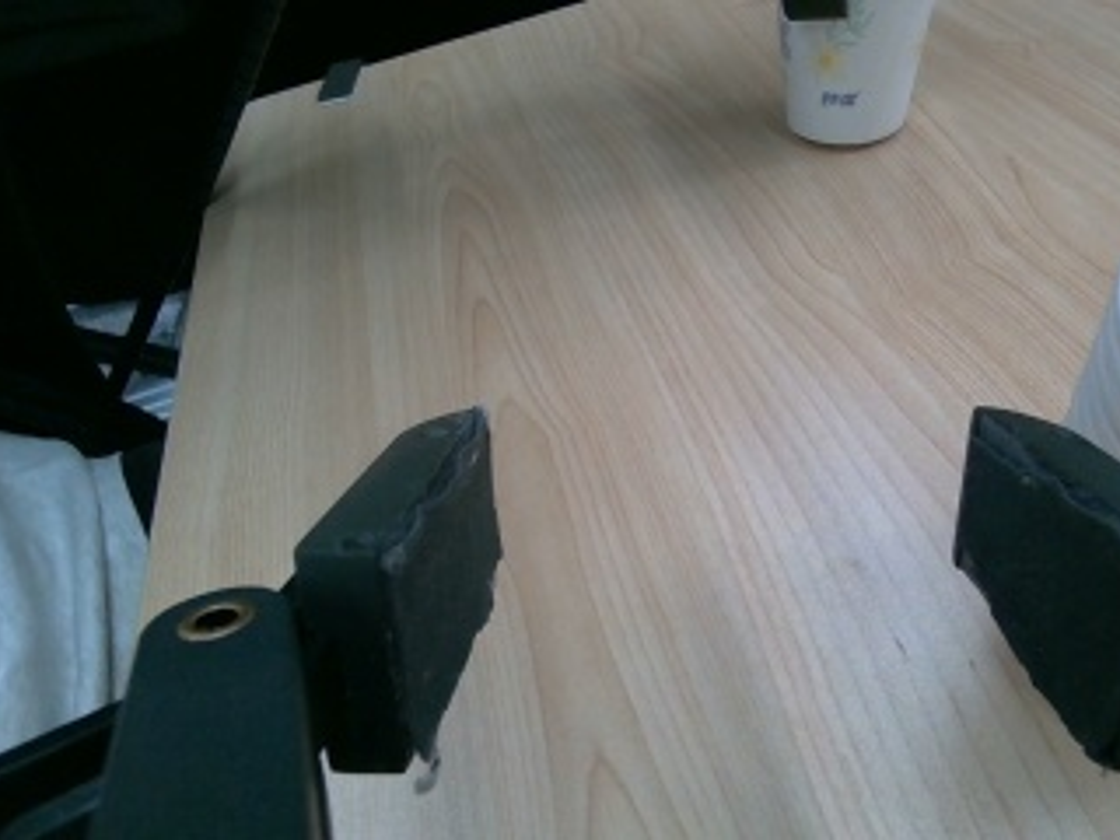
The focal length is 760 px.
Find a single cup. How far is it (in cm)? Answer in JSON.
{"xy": [852, 61], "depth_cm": 30.7}
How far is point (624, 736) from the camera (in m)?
0.187
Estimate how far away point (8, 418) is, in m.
0.342
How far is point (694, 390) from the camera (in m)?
0.257
